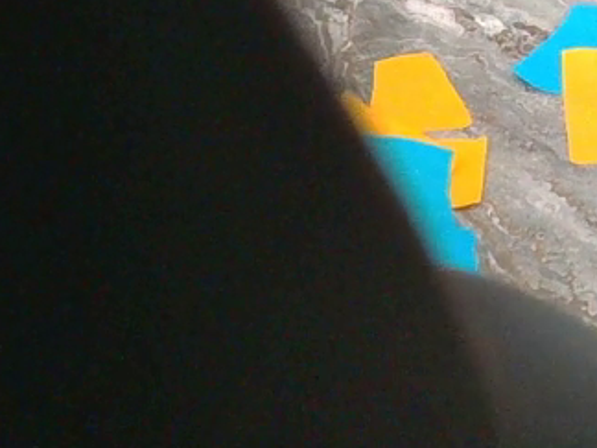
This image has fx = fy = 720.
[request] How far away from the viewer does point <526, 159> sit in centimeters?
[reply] approx. 32.5 cm
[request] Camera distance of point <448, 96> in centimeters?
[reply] approx. 34.9 cm
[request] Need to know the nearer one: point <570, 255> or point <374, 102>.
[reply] point <570, 255>
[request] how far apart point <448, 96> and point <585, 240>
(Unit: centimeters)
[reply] approx. 9.8 cm
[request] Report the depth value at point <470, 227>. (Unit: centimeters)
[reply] approx. 31.2 cm
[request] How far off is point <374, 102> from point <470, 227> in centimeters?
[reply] approx. 8.3 cm
